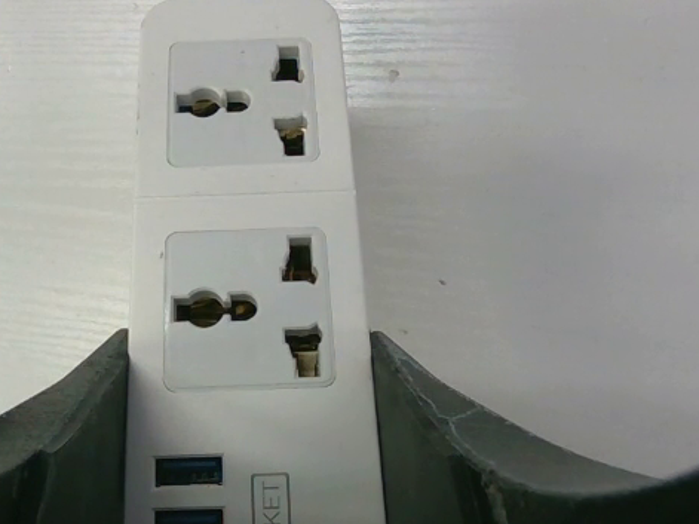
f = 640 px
Seen from the camera, of the spot at pixel 490,346 and the spot at pixel 181,483 the further one is the spot at pixel 490,346.
The distance between the camera and the spot at pixel 512,357 comes out to 219mm.
The camera sees the spot at pixel 627,432 at a depth of 218mm.
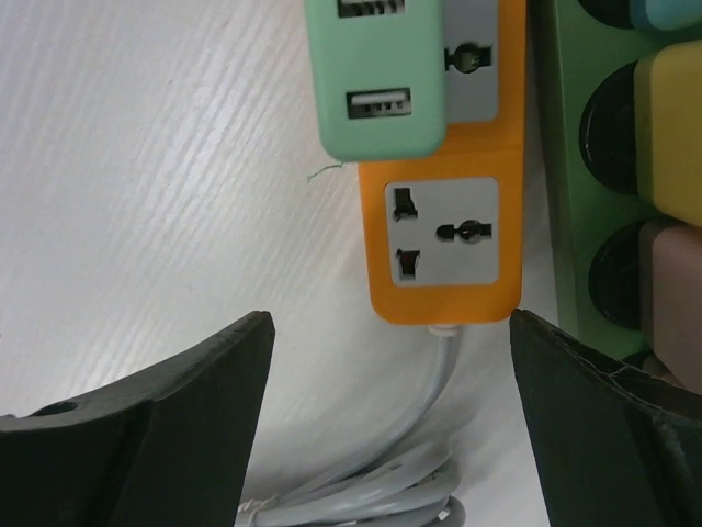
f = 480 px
Seen from the camera, of the spot at pixel 701,221 and the spot at pixel 365,468 the further one is the spot at pixel 365,468.
The distance between the camera and the spot at pixel 438,66 comes out to 88mm.
The camera sees the spot at pixel 647,365 at a depth of 141mm.
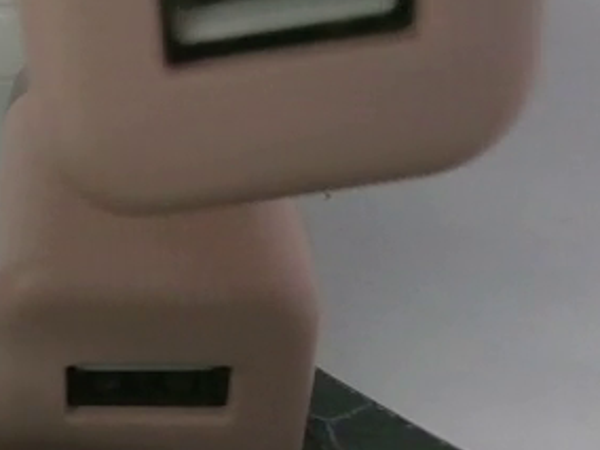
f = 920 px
Seen from the camera, of the spot at pixel 53,212 and the spot at pixel 453,408 the further one is the spot at pixel 453,408.
The distance between the camera and the spot at pixel 315,248 comes out to 168mm.
The camera sees the spot at pixel 87,252 at a depth of 74mm.
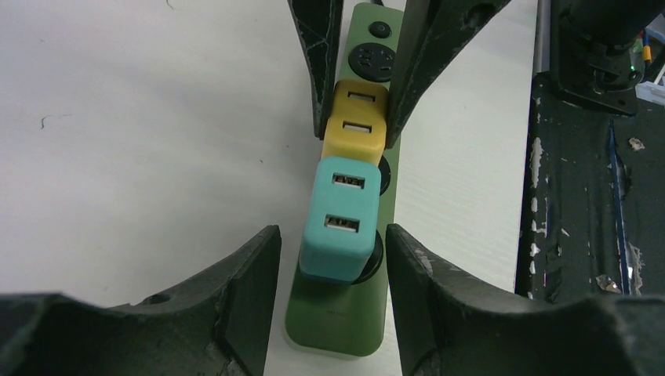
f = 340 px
Seen from the camera, of the spot at pixel 159,152 and the spot at pixel 303,349 the further one is the spot at pixel 159,152.
The distance between the camera and the spot at pixel 240,227 comes out to 195mm.
The camera sees the spot at pixel 23,259 at a depth of 172mm.
